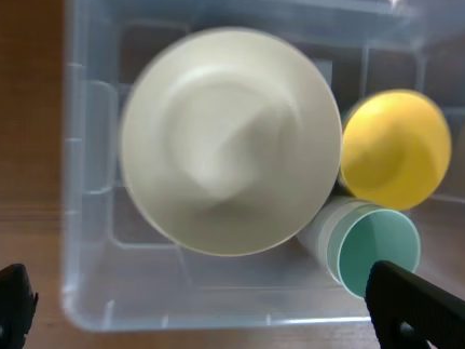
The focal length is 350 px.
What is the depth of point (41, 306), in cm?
37.7
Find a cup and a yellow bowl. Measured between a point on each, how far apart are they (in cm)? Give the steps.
Cup: pixel (377, 228), depth ≈ 29.9 cm
Yellow bowl: pixel (395, 144), depth ≈ 38.0 cm
Gap in the image plane ≈ 9.6 cm
Depth gap = 38.0 - 29.9 = 8.1 cm
Total distance = √(gap in the image plane² + depth gap²) = √(9.6² + 8.1²) = 12.6 cm
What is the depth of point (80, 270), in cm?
26.3
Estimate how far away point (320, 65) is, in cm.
39.3
